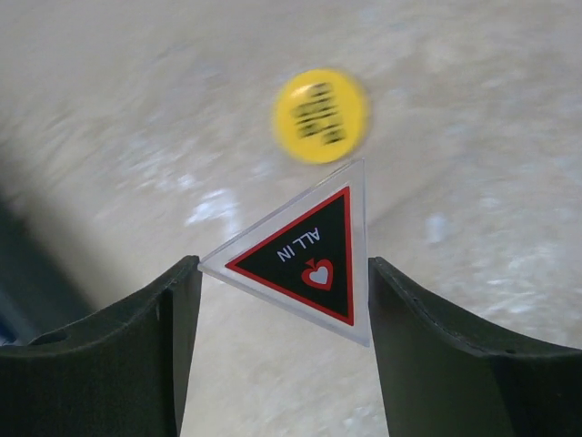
Question: Let me know the depth of the spot at (x=332, y=29).
Answer: About 0.212 metres from the camera.

Question: Need the farther of the spot at (x=548, y=249) and the spot at (x=197, y=385) from the camera.
Answer: The more distant is the spot at (x=197, y=385).

Question: What's the distance from my viewpoint to the spot at (x=346, y=151)?
Answer: 0.212 metres.

